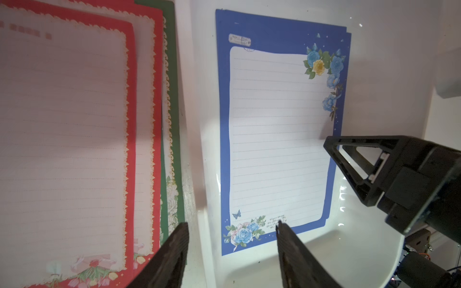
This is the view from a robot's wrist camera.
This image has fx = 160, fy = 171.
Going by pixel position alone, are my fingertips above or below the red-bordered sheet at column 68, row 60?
below

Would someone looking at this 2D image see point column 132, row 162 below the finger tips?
no

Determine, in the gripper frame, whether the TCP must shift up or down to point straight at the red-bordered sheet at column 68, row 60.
up

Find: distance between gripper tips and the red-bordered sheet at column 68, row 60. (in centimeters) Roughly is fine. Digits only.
17

